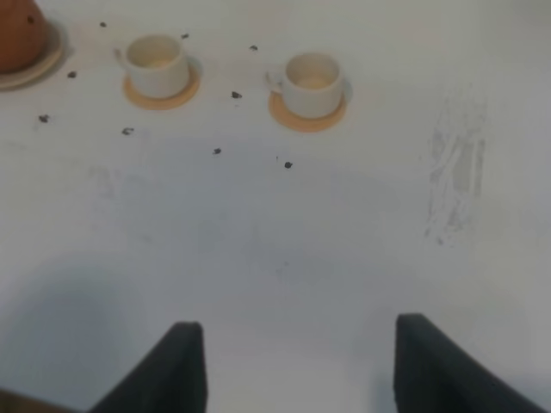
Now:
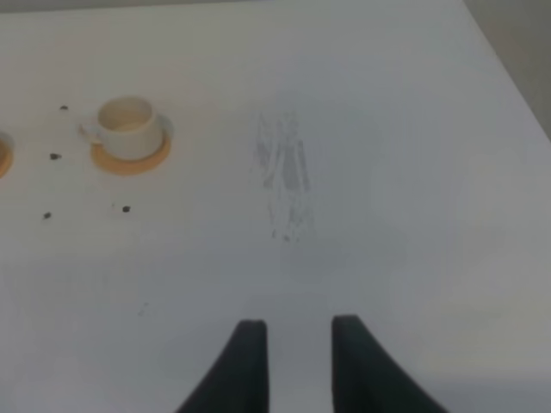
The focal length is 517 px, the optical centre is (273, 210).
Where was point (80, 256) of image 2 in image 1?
[237, 198]
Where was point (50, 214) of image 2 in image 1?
[219, 151]
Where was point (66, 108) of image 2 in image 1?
[256, 49]
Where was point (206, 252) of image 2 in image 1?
[353, 230]
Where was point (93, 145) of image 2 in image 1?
[272, 93]
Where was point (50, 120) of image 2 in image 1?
[239, 58]
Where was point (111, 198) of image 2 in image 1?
[277, 150]
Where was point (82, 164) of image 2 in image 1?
[258, 109]
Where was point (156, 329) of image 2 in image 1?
[289, 289]
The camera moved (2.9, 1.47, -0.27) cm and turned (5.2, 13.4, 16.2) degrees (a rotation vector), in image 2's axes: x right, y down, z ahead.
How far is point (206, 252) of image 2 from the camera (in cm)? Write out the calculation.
Same point in image 1: (353, 230)
Lens distortion: small
Without the rotation = (353, 230) rotated by (-5.2, -13.4, -16.2) degrees = (242, 270)
Parallax in x = 242 − 206 = 36 px
Pixels from centre = 242 − 273 = -31 px
Depth = (focal length × move right − pixels from centre × move ahead) / parallax = (517 × 2.9 − (-31) × (-0.27)) / 36 = (1499.3 − 8.37) / 36 = 1490.93 / 36 = 41.4 cm
